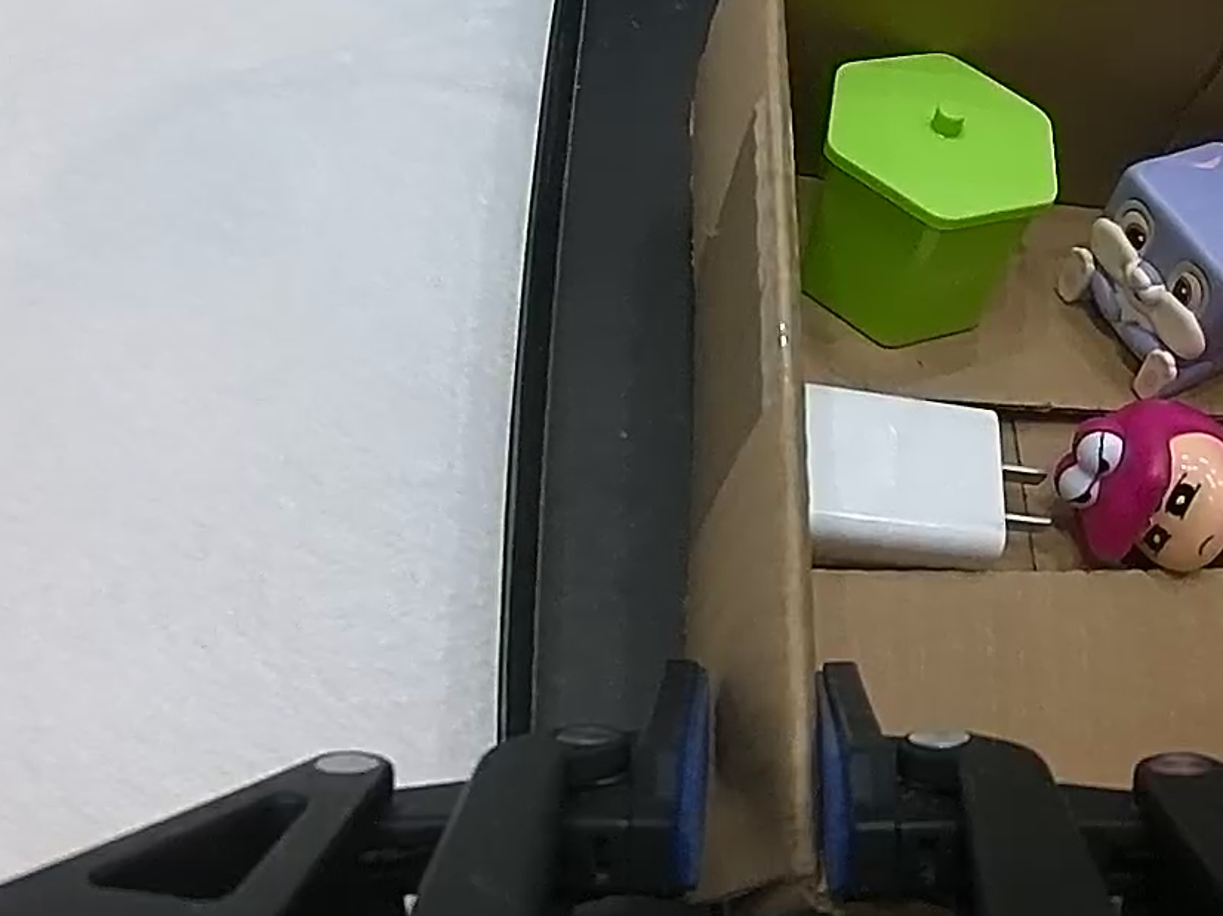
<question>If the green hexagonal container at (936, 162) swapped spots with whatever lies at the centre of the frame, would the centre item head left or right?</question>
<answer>Right</answer>
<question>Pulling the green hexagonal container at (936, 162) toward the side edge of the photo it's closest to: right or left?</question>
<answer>Right</answer>
